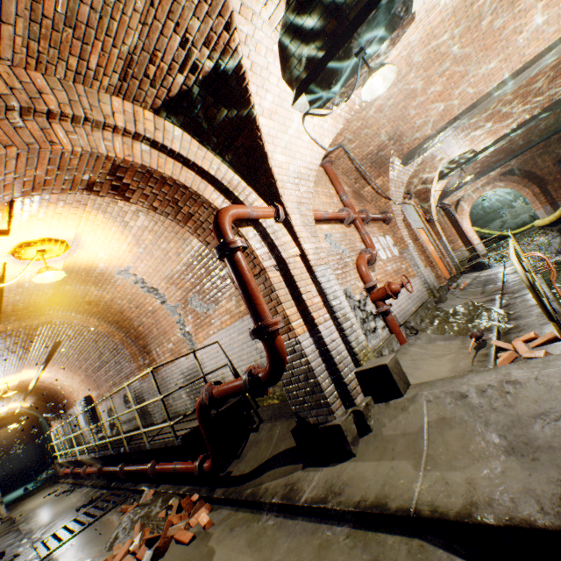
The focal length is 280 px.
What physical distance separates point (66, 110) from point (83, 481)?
11969mm

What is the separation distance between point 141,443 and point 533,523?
6409 millimetres

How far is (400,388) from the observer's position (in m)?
3.48

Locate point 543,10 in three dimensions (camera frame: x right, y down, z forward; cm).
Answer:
(461, -473, 491)

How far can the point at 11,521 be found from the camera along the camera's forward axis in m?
8.71

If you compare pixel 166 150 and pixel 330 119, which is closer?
pixel 166 150

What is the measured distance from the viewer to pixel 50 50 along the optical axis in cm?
252

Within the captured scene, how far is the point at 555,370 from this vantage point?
252cm

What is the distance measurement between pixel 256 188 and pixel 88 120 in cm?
205

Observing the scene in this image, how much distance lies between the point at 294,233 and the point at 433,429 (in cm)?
289

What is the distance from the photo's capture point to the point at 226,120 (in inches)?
139

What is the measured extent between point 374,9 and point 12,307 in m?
8.16

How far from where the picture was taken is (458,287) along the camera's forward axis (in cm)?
942

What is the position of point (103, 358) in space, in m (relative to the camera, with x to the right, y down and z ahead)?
(-6.12, 2.72, 9.73)

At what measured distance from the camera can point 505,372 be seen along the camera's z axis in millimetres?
2871

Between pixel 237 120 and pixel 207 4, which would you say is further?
pixel 237 120

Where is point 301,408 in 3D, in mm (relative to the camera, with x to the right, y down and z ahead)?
(289, 1714, 3770)

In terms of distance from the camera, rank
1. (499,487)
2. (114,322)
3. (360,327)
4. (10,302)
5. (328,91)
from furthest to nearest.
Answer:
1. (114,322)
2. (10,302)
3. (360,327)
4. (328,91)
5. (499,487)

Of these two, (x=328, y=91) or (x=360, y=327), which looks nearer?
(x=328, y=91)

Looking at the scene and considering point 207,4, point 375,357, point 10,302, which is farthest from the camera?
point 10,302

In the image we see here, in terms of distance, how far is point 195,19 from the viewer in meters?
2.70

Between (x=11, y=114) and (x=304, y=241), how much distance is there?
10.8 ft

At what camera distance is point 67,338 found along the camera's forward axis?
9.06 metres
